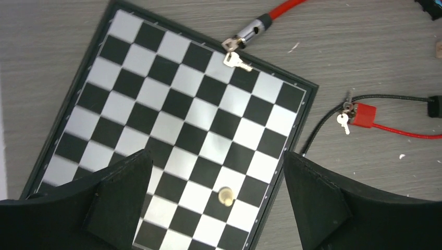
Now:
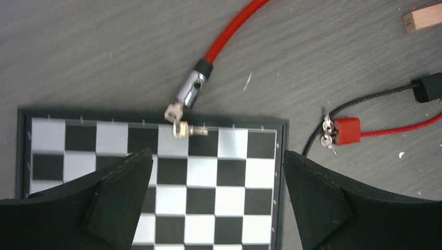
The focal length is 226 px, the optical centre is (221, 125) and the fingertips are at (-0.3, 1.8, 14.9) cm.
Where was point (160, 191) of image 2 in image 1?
[195, 103]
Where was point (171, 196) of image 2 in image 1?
[202, 110]
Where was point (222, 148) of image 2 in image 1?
[258, 87]
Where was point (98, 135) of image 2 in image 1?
[164, 39]
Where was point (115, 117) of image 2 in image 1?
[183, 32]
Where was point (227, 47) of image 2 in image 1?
[288, 14]
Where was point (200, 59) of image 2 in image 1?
[265, 13]
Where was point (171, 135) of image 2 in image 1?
[222, 61]
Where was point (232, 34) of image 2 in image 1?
[296, 4]
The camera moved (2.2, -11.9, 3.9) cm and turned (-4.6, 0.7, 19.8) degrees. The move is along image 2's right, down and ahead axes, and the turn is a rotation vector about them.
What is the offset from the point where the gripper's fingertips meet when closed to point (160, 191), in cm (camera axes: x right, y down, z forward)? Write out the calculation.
Same point in image 1: (195, 103)
Lens distortion: small
Without the rotation = (195, 103) rotated by (4.6, -0.7, -19.8) degrees = (183, 96)
Disparity in y = 96 - 191 = -95 px
Pixels from centre = 96 - 125 = -29 px
Depth = (focal length × move down - pixels from centre × move ahead) / disparity = (226 × (-11.9) - (-29) × 3.9) / (-95) = (-2689.4 - (-113.1)) / (-95) = -2576.3 / (-95) = 27.1 cm
Right of the camera = (x - centre x) × depth / focal length = (160 - 221) × 27.1 / 226 = -7.3 cm
Down from the camera = (y - centre y) × depth / focal length = (191 - 125) × 27.1 / 226 = 7.9 cm
From the fingertips = (right, down, depth) - fingertips = (-7.3, 7.9, 27.1) - (-0.3, 1.8, 14.9) = (-7.0, 6.1, 12.2) cm
Would closing now pinch that exact spot? no
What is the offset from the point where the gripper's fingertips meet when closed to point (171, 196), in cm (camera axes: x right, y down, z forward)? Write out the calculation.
Same point in image 1: (202, 110)
Lens distortion: small
Without the rotation = (202, 110) rotated by (4.6, -0.7, -19.8) degrees = (192, 100)
Disparity in y = 100 - 196 = -96 px
Pixels from centre = 100 - 125 = -25 px
Depth = (focal length × move down - pixels from centre × move ahead) / disparity = (226 × (-11.9) - (-25) × 3.9) / (-96) = (-2689.4 - (-97.5)) / (-96) = -2591.9 / (-96) = 27.0 cm
Right of the camera = (x - centre x) × depth / focal length = (171 - 221) × 27.0 / 226 = -6.0 cm
Down from the camera = (y - centre y) × depth / focal length = (196 - 125) × 27.0 / 226 = 8.5 cm
From the fingertips = (right, down, depth) - fingertips = (-6.0, 8.5, 27.0) - (-0.3, 1.8, 14.9) = (-5.7, 6.7, 12.1) cm
Would closing now pinch that exact spot? no
